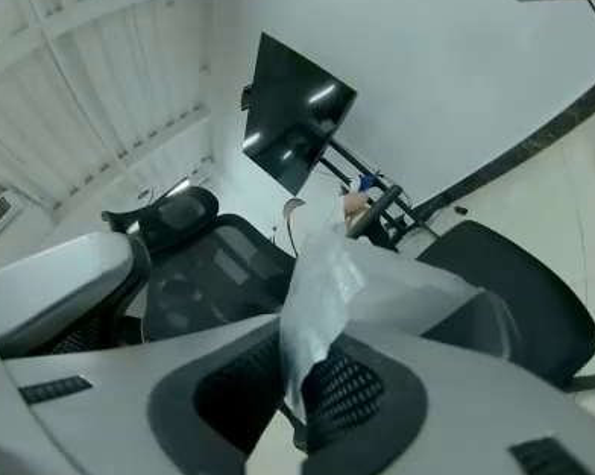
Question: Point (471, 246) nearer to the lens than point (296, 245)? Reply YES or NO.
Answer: YES.

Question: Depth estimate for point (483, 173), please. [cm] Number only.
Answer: 114.1

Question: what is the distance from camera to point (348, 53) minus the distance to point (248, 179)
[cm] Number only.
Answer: -220.8

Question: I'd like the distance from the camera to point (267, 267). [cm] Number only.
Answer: 64.2

